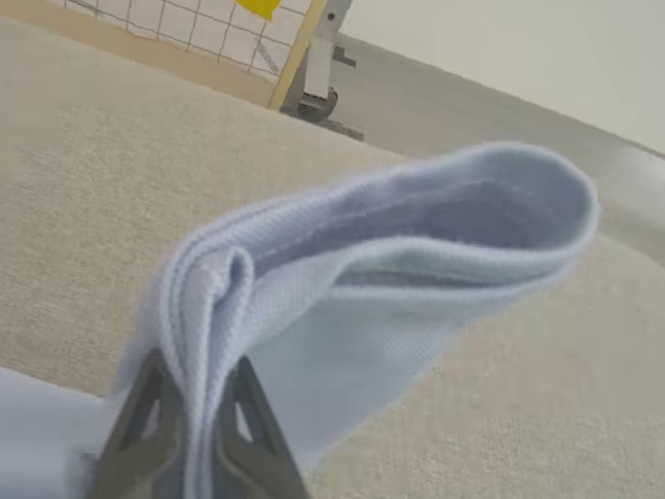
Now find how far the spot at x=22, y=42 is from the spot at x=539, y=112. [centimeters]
107.6 cm
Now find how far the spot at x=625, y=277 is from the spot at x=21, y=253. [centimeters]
41.4 cm
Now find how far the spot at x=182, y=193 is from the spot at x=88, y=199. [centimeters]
5.6 cm
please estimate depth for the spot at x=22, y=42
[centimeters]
37.5 cm
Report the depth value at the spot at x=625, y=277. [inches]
19.1 in
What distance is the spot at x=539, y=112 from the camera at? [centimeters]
127.6 cm
